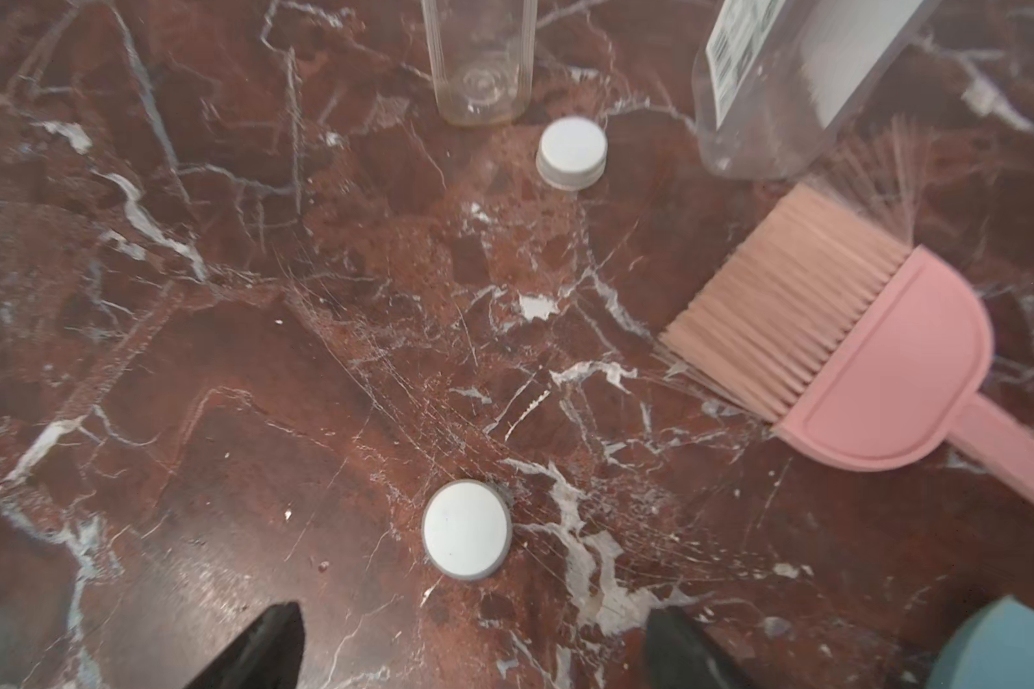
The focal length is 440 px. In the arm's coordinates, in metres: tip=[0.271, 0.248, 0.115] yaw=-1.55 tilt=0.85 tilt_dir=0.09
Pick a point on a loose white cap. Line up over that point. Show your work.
Loose white cap: pixel (466, 529)
Where the gripper would land: (492, 594)
Gap right in the image ≈ -0.010 m
Gap up in the image ≈ 0.025 m
Image right, in the arm's axes = (cos(yaw), sin(yaw)) = (cos(-1.55), sin(-1.55)) = (0.021, -1.000)
Image up, in the arm's axes = (-sin(yaw), cos(yaw)) = (1.000, 0.021)
Move = gap right × image right + gap up × image up = -0.010 × (0.021, -1.000) + 0.025 × (1.000, 0.021) = (0.025, 0.011) m
New position = tip + move = (0.271, 0.248) + (0.025, 0.011) = (0.296, 0.259) m
Distance to move = √(0.025² + 0.011²) = 0.027 m
Lined up before the move (within 0.02 m)? 0.027 ≥ 0.02, so no
